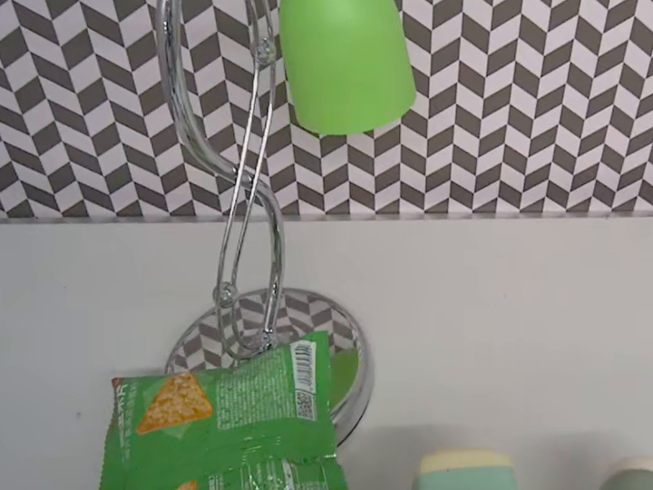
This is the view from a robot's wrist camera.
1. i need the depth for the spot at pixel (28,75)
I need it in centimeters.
53.8
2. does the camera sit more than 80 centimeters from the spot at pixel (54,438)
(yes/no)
no
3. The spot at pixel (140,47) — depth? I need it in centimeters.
51.4
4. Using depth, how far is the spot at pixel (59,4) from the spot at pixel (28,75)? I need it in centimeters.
7.0
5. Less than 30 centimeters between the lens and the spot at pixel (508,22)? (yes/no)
no
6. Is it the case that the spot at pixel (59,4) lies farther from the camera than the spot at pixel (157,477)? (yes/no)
yes
